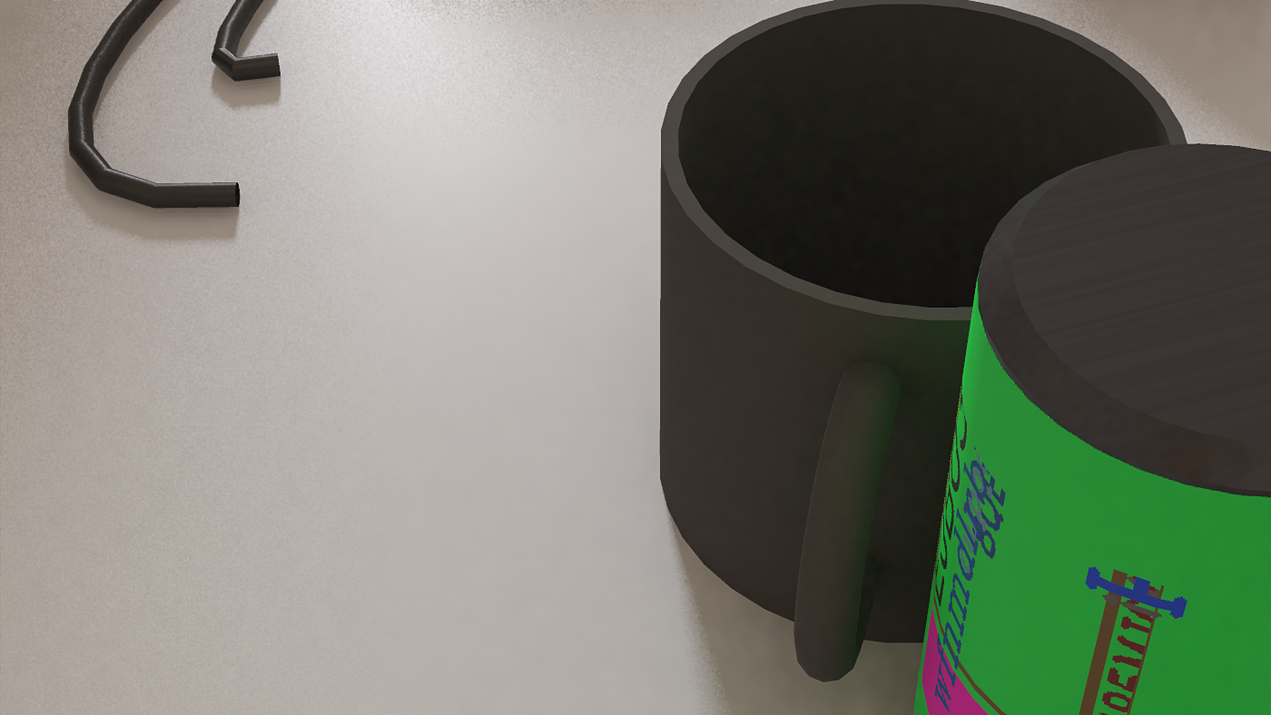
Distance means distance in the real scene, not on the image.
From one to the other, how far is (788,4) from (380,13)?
0.105 m

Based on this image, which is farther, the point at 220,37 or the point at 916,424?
the point at 220,37

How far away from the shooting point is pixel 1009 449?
26.1 cm

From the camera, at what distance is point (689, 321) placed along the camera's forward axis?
351 millimetres

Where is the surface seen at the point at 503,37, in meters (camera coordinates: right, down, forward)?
(-0.033, -0.081, 0.513)

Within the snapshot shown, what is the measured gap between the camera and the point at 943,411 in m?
0.331

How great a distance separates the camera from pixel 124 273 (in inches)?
17.65

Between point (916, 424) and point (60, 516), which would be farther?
point (60, 516)

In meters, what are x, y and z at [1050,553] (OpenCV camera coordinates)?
(0.054, 0.025, 0.263)

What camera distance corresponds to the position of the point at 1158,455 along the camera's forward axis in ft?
0.796

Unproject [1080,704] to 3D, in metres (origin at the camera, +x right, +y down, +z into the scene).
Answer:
(0.061, 0.047, 0.276)

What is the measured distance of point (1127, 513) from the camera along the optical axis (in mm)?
249

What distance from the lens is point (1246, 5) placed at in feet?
1.710

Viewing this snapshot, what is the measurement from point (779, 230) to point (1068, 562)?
0.161 meters

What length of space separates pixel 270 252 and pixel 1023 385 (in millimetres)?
240

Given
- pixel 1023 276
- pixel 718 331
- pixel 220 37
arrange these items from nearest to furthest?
pixel 1023 276, pixel 718 331, pixel 220 37

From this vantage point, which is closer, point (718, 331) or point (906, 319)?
point (906, 319)

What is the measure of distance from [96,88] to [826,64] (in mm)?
197

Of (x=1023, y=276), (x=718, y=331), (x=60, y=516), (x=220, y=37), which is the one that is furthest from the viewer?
(x=220, y=37)

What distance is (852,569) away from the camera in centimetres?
31.1

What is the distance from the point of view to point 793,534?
1.182 feet

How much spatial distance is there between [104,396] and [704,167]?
0.137 metres

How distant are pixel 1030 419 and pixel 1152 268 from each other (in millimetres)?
28
